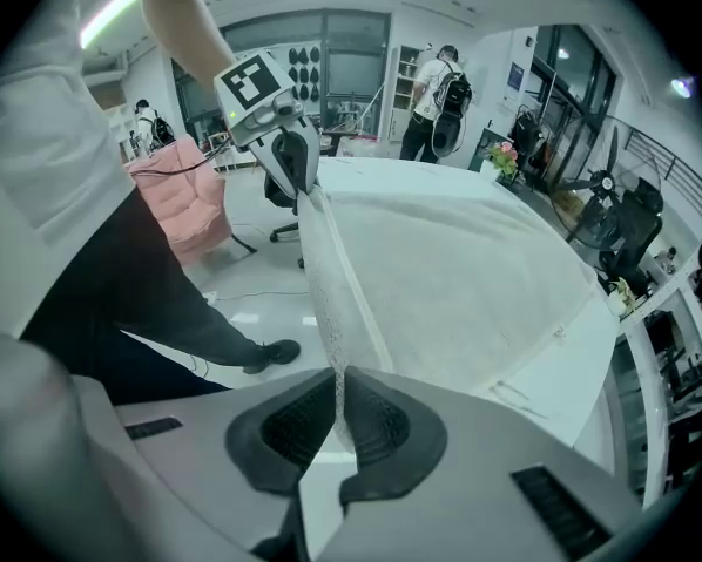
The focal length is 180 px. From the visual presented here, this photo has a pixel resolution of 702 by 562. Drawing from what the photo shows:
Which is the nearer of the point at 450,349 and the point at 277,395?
the point at 277,395

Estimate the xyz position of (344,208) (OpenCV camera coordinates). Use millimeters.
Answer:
(-9, -104, 241)

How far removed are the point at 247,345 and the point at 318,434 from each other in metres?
0.655

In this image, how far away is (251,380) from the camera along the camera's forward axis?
2.307ft

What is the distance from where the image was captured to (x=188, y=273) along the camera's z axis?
3.329ft

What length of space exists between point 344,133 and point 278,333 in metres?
1.277

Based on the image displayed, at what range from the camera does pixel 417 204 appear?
27.1cm

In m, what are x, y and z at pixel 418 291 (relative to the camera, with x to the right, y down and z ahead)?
(0.063, 0.010, 0.160)

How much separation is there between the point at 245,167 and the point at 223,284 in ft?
8.376

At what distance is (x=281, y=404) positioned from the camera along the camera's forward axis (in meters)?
0.062

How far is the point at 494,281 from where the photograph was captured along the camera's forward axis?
0.593ft

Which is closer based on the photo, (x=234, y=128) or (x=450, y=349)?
(x=450, y=349)

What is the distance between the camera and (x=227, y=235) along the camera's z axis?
964 mm

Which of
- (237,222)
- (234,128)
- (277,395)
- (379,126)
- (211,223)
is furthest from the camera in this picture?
(379,126)

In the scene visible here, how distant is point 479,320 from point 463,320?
2.1 cm

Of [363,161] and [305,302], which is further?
[305,302]

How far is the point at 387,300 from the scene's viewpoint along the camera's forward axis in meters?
0.152

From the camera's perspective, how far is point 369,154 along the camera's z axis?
218.8 cm

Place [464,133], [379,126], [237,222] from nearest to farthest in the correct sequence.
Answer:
[237,222] < [464,133] < [379,126]

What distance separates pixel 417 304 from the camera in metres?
0.154

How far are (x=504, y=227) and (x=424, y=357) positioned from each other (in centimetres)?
35.4

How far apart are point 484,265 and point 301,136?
0.307m

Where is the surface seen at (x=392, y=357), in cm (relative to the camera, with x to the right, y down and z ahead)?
(3.3, 5.9, 13.0)
